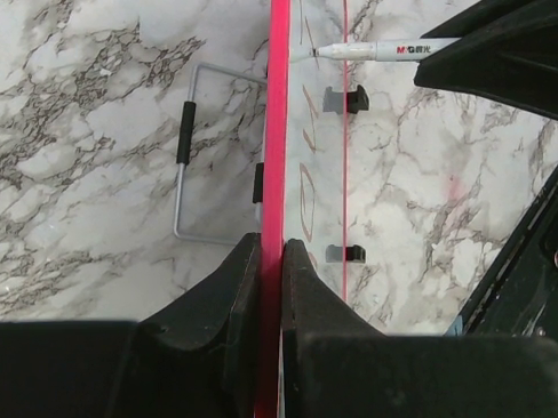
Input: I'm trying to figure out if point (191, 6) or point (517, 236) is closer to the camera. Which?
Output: point (191, 6)
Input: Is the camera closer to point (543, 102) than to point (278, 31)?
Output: nope
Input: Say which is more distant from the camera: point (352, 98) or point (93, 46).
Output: point (352, 98)
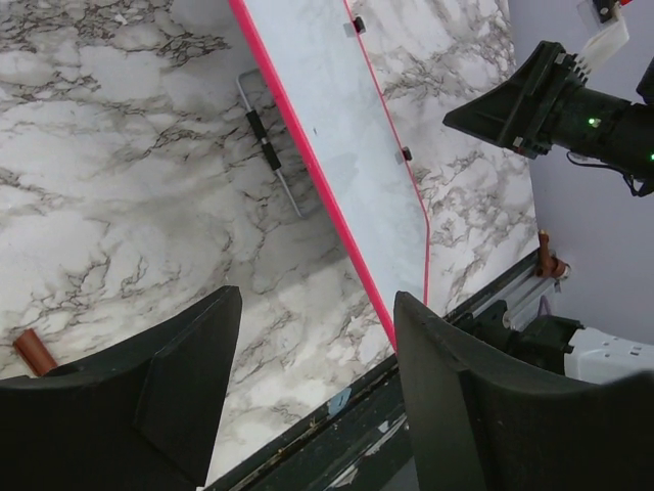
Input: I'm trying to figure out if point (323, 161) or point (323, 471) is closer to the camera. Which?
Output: point (323, 161)
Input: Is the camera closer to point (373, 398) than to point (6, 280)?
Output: nope
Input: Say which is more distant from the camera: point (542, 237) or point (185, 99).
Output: point (542, 237)
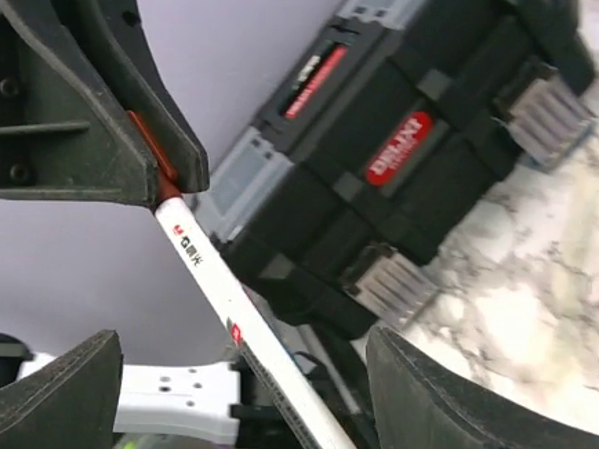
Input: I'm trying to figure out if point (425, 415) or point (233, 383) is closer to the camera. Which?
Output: point (425, 415)
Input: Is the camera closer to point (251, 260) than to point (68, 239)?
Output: yep
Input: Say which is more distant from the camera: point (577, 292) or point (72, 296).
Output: point (72, 296)
